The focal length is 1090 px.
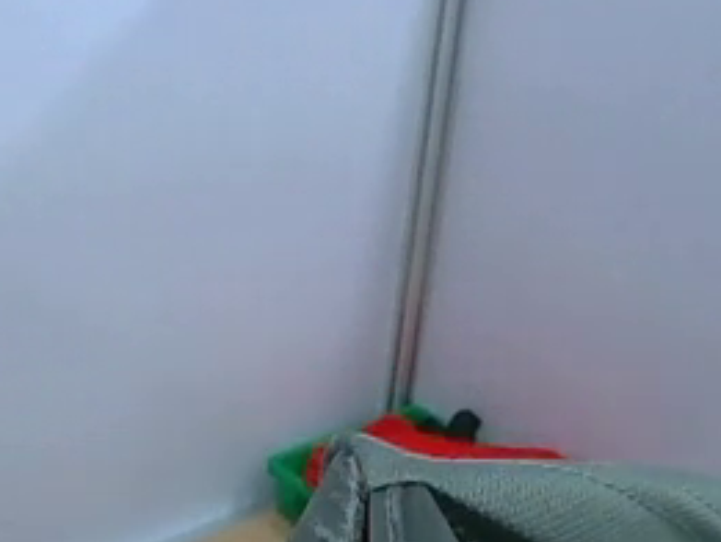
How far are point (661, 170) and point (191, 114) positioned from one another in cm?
44.9

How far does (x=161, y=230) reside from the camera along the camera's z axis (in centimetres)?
101.5

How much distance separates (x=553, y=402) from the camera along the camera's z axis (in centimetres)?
121.0

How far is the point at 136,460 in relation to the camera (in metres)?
1.101

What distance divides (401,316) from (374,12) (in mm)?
387

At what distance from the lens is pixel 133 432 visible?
1.085 meters

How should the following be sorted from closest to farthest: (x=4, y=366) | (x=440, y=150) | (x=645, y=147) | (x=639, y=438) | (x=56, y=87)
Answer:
(x=56, y=87) < (x=4, y=366) < (x=645, y=147) < (x=639, y=438) < (x=440, y=150)

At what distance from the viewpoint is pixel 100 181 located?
0.946 m

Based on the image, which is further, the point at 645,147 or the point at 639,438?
the point at 639,438

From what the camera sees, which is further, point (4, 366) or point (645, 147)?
point (645, 147)

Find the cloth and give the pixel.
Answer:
(672, 535)

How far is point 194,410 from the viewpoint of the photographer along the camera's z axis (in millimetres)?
1135

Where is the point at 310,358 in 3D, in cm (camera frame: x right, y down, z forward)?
(-5.6, 10.0, 123.5)

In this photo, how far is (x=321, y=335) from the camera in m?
1.239

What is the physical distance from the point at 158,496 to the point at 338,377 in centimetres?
26.1

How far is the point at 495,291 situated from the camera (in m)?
1.241

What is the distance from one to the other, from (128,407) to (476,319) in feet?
1.393

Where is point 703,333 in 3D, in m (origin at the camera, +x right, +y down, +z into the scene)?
(0.336, 0.061, 1.052)
